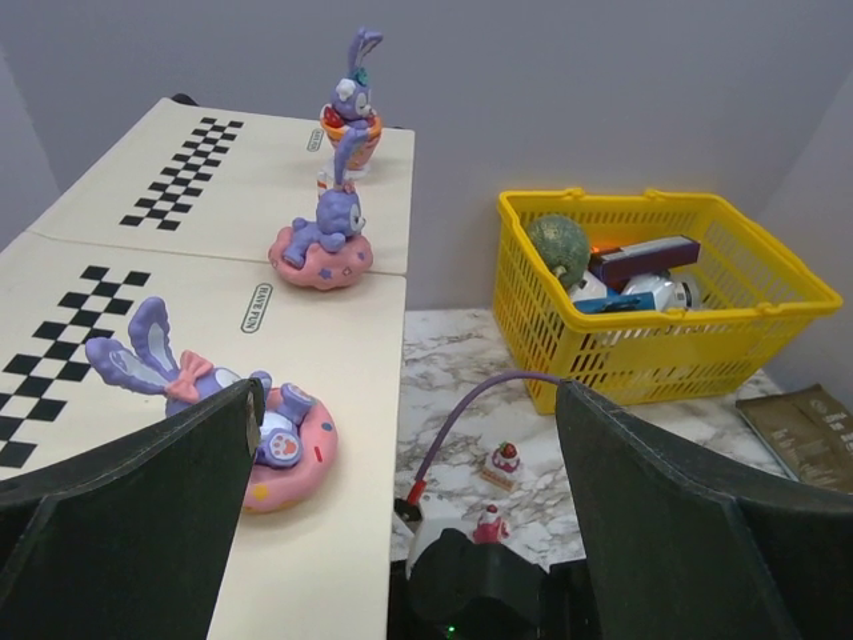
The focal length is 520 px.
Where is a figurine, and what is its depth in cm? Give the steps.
Position in the image: (501, 467)
Opposite edges: (486, 458), (519, 470)
Apparent size = √((519 − 486)² + (470 − 458)²) = 35 px
Actual size ≈ 4.7 cm
Depth = focal length × actual size ÷ apparent size = 520 × 4.7 ÷ 35 = 69.8 cm
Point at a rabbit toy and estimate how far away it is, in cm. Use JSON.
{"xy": [149, 372], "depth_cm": 19.5}
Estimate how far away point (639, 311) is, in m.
0.663
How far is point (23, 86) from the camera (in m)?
0.607
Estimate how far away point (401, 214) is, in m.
0.402
